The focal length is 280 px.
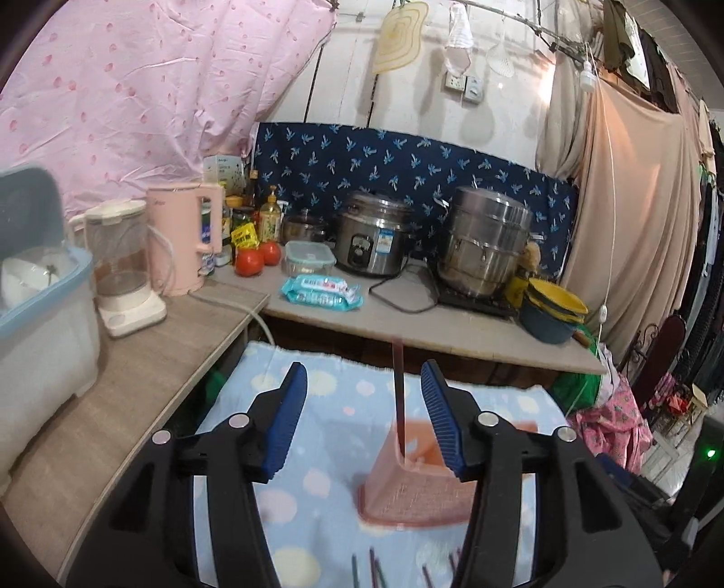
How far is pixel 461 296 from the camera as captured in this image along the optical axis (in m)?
0.820

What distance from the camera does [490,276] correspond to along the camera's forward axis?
0.788m

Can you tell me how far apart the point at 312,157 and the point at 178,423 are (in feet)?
3.450

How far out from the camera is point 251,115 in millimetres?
864

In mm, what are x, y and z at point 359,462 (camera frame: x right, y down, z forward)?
(-4, 231, 331)

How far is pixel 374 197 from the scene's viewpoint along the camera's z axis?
83.1 cm

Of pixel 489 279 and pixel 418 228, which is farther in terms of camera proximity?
pixel 418 228

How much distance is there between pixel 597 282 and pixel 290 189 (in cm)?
143.9

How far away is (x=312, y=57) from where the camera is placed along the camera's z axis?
36.39 inches

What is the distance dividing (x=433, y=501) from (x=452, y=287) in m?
0.702

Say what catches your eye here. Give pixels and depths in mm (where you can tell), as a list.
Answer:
- pink utensil caddy (413, 493): 215 mm
- dark red chopstick (398, 398)

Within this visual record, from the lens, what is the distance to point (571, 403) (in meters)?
0.750

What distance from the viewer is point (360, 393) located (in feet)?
1.509

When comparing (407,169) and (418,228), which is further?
(418,228)

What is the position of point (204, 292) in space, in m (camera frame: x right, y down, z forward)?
(-0.365, -0.002, 0.568)

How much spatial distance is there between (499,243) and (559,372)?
1.804ft

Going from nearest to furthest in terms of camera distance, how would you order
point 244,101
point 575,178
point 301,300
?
point 301,300 < point 244,101 < point 575,178

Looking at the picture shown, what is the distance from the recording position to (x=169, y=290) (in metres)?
0.509
